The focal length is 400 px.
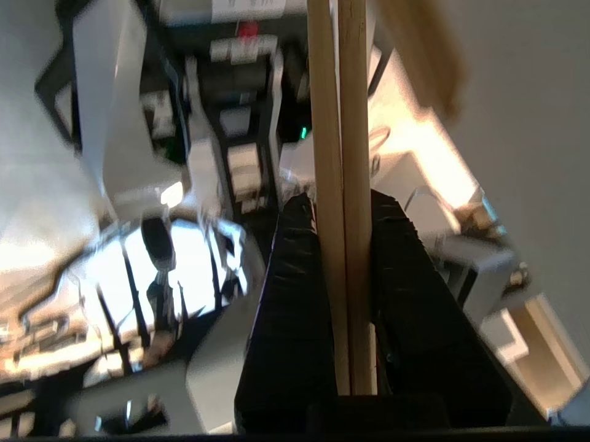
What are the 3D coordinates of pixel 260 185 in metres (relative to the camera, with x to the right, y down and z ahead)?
(-0.070, -0.070, 0.807)

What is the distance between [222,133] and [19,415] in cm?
53.5

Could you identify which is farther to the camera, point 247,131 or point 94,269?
point 94,269

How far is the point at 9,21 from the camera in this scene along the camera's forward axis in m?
0.676

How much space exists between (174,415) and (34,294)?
158.7 cm

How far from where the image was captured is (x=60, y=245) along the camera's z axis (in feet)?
4.428

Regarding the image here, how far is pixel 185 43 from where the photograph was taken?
21.38 inches

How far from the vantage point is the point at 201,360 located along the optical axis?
33.3 cm

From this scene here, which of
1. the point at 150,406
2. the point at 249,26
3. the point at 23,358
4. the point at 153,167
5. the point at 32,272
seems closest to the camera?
the point at 150,406

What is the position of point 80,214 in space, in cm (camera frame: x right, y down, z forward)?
(-66.1, -1.9, 123.4)

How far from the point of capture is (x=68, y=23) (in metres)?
0.494

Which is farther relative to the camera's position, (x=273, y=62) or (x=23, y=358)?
(x=23, y=358)

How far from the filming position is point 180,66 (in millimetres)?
605

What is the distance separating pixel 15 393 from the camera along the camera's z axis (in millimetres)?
319

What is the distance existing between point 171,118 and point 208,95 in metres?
0.083

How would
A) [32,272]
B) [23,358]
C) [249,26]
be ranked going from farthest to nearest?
[23,358]
[32,272]
[249,26]

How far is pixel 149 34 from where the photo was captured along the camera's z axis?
1.676ft

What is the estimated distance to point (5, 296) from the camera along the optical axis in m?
1.540

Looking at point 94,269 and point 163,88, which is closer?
point 163,88

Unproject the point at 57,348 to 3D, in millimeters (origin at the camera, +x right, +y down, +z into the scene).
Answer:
(-1253, 674, 2095)

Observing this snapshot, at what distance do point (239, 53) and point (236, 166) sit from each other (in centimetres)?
22.5

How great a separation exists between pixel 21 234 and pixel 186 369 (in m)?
1.167

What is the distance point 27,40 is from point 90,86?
0.935ft
